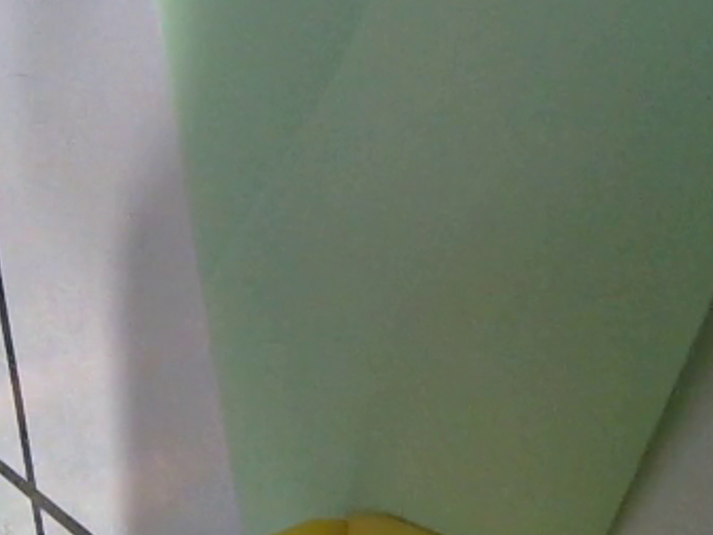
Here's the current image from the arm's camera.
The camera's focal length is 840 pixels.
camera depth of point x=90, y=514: 5.9 inches
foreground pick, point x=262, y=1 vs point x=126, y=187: Point x=262, y=1
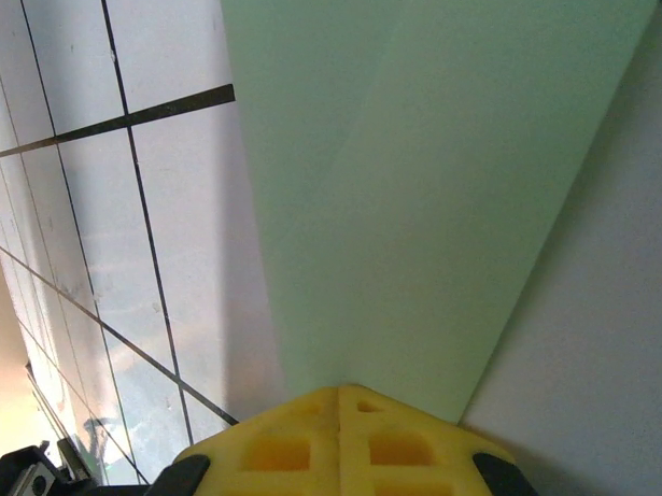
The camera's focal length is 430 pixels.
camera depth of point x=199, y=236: 5.0 inches
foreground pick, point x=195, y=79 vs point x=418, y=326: Point x=418, y=326
